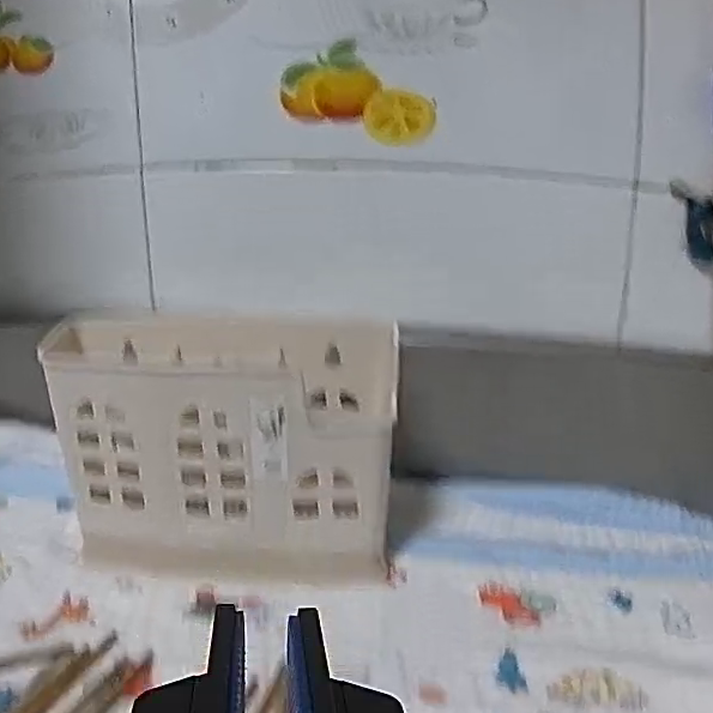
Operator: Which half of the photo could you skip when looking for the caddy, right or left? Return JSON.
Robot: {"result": "right"}
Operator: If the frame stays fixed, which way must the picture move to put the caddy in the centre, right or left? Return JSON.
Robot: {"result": "right"}
